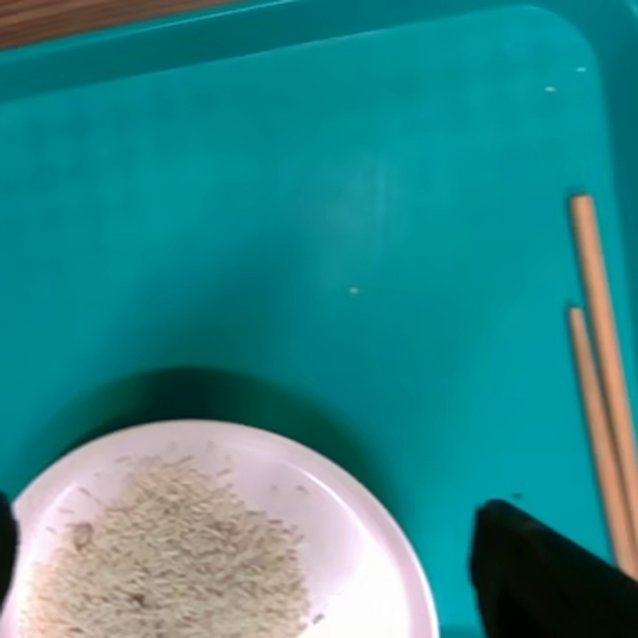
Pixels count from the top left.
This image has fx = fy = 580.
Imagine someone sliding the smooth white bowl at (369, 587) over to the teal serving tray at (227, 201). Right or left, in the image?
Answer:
Left
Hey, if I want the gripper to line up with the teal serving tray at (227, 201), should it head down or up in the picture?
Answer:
Up
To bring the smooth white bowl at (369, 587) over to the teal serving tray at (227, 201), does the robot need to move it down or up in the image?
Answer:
Up
